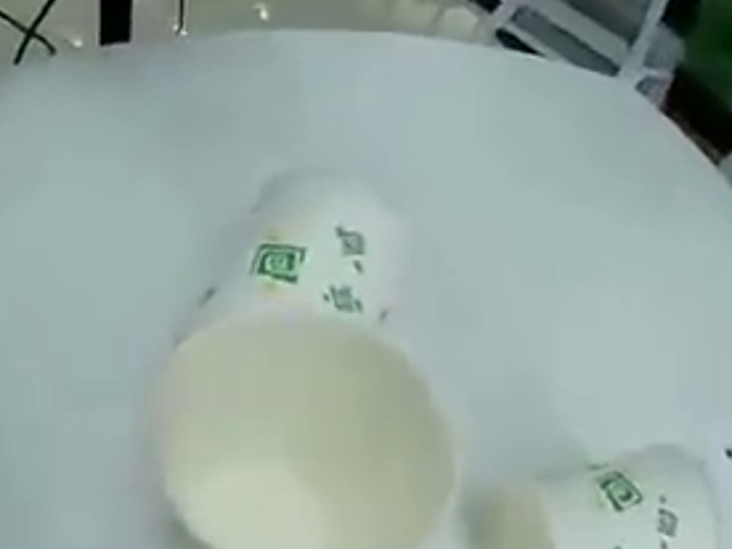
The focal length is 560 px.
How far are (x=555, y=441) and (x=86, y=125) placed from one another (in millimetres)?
322

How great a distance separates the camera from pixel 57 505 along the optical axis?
0.16m

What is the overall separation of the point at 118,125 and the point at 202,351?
0.837ft

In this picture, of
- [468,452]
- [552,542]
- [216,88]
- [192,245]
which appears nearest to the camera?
[552,542]

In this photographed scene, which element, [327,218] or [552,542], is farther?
[327,218]

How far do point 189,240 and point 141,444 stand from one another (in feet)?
0.37

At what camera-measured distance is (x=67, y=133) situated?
0.31 meters

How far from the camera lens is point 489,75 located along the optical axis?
58.6 cm

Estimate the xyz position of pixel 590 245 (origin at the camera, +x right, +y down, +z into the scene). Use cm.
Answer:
(17.0, -3.2, 40.3)

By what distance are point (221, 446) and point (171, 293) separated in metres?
0.14

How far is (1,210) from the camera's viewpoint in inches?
9.75

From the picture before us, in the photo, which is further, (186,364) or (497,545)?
(497,545)

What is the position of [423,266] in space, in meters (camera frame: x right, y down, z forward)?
(0.031, -0.005, 0.309)

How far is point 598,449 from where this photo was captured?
268 mm

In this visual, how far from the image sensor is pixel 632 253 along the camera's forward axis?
0.43 meters

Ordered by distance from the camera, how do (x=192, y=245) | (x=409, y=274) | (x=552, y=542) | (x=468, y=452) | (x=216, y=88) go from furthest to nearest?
(x=216, y=88) > (x=409, y=274) > (x=192, y=245) > (x=468, y=452) > (x=552, y=542)

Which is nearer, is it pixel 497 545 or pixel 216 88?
pixel 497 545

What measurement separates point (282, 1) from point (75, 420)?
299.8cm

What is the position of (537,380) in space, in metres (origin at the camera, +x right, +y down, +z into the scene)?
(0.091, 0.050, 0.282)

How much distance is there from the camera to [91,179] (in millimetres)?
281

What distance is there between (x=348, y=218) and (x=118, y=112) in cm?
21.7

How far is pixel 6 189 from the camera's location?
260 mm

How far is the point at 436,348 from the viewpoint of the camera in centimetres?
27.0
